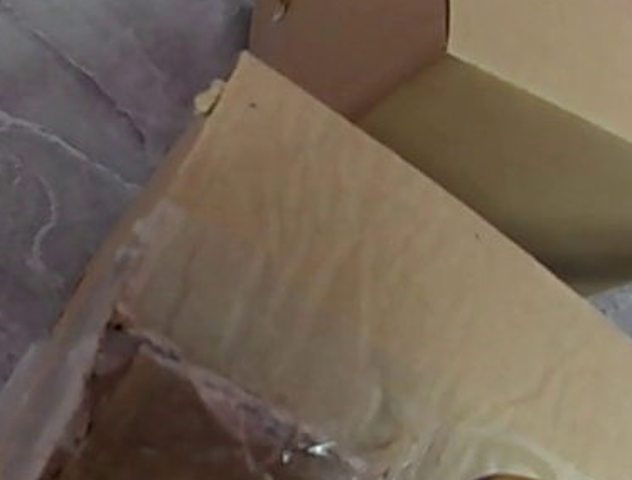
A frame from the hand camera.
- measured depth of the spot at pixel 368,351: 0.134 meters
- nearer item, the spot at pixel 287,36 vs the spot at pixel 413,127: the spot at pixel 413,127
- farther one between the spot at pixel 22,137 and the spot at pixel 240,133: the spot at pixel 22,137
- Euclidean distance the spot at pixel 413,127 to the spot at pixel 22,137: 0.167 meters
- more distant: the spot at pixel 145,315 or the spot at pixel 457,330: the spot at pixel 457,330
